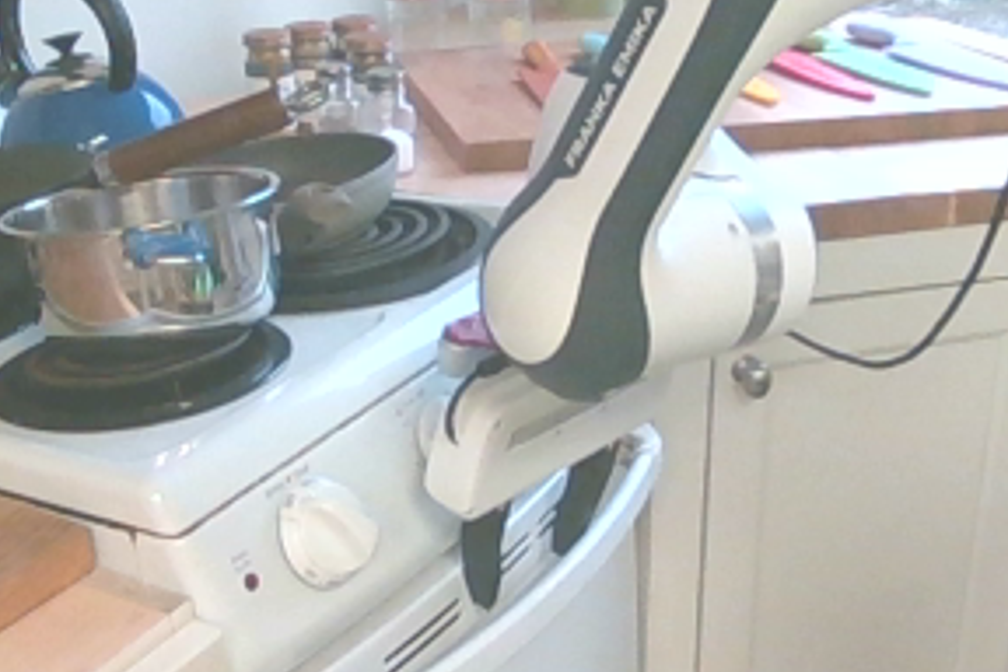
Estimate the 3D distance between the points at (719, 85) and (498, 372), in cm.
25.4
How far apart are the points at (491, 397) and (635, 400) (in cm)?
14.8
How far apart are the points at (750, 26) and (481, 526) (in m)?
0.380
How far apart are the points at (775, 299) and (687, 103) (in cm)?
14.8
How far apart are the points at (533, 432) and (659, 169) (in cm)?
25.0
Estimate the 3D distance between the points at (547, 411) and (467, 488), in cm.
7.2
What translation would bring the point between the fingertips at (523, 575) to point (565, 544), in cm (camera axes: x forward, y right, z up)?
2.2, 3.0, 1.8
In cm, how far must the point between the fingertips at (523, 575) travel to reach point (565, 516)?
5.0
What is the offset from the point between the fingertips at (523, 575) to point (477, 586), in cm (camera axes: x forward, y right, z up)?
-4.1, -3.1, 0.0
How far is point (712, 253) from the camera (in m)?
0.654
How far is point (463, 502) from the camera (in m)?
0.781
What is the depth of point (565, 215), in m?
0.632
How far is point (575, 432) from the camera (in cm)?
83.9
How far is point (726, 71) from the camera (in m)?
0.567
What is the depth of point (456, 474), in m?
0.777
